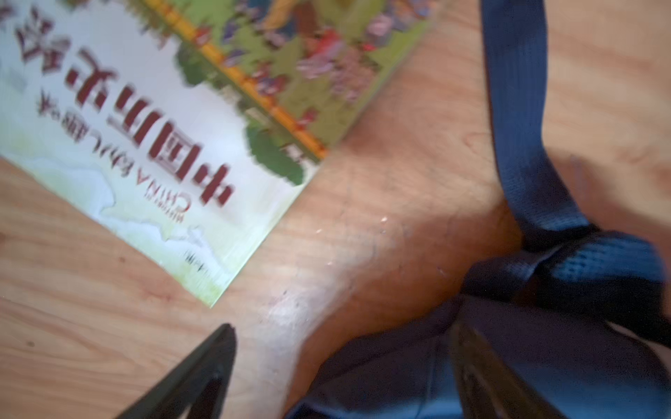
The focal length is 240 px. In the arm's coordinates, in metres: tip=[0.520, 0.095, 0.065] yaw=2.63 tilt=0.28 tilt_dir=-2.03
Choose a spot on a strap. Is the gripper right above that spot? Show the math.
Strap: pixel (516, 108)
Spot straight below the gripper: (338, 277)
Offset right in the picture ≈ 0.088 m
Offset up in the picture ≈ 0.088 m
Picture right, in the arm's axes = (cos(yaw), sin(yaw)) = (cos(2.63), sin(2.63)) = (-0.872, 0.490)
Picture up, in the arm's axes = (-sin(yaw), cos(yaw)) = (-0.490, -0.872)
Move = offset right × picture right + offset up × picture up = 0.088 × (-0.872, 0.490) + 0.088 × (-0.490, -0.872) = (-0.120, -0.034) m
New position = tip + move = (0.520, 0.095) + (-0.120, -0.034) = (0.400, 0.061) m
Length of the move = √((-0.120)² + (-0.034)²) = 0.125 m
Lined up (within 0.02 m)? 0.125 ≥ 0.02, so no
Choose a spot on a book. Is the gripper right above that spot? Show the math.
Book: pixel (145, 126)
Spot straight below the gripper: (338, 277)
Offset right in the picture ≈ -0.097 m
Offset up in the picture ≈ 0.079 m
Picture right, in the arm's axes = (cos(yaw), sin(yaw)) = (cos(2.63), sin(2.63)) = (-0.872, 0.490)
Picture up, in the arm's axes = (-sin(yaw), cos(yaw)) = (-0.490, -0.872)
Move = offset right × picture right + offset up × picture up = -0.097 × (-0.872, 0.490) + 0.079 × (-0.490, -0.872) = (0.046, -0.116) m
New position = tip + move = (0.520, 0.095) + (0.046, -0.116) = (0.566, -0.021) m
Length of the move = √(0.046² + (-0.116)²) = 0.125 m
Lined up (within 0.02 m)? 0.125 ≥ 0.02, so no
